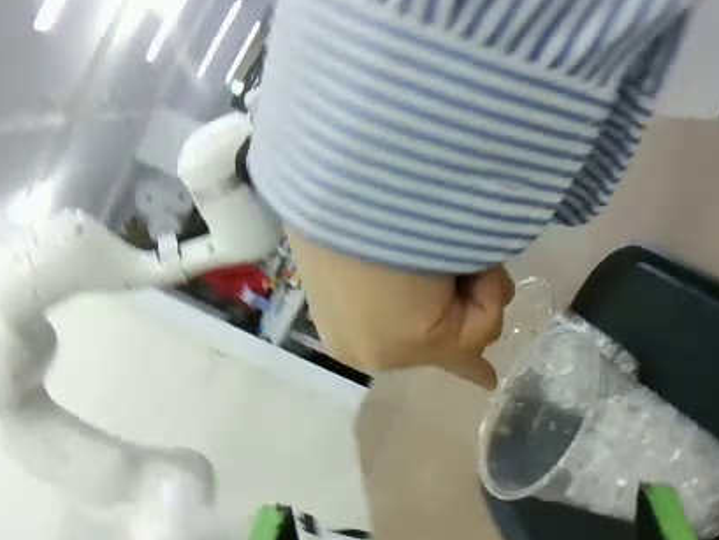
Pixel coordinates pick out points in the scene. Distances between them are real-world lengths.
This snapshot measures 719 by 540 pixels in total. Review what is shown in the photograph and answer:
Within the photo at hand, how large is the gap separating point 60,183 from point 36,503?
2.971m

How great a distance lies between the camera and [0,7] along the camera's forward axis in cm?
308.7

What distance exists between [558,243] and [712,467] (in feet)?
1.647

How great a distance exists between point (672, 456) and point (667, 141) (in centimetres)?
42.9

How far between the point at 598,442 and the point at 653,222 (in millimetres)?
368

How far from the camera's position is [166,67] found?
431.0 cm

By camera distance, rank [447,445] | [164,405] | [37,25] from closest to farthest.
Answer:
[447,445]
[164,405]
[37,25]

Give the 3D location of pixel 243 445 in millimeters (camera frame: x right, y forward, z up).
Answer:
(-341, 1786, -503)

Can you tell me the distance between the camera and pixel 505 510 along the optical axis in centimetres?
56.0

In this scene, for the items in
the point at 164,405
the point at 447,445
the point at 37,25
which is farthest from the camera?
the point at 37,25

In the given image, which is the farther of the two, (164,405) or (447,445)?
(164,405)

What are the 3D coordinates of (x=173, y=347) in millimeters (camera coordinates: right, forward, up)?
(-518, 1719, -208)

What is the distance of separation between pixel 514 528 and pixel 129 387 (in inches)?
56.78

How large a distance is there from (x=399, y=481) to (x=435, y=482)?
0.142m

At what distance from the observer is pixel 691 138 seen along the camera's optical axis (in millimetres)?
549

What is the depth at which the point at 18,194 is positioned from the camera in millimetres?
3919

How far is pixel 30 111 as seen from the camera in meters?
3.675

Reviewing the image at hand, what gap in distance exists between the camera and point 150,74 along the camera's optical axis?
4269 mm

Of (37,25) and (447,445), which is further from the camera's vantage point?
(37,25)

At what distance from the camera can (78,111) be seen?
4017mm

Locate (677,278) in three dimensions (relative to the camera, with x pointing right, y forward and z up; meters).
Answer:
(0.258, 0.479, -0.005)

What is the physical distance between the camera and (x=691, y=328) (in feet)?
1.435
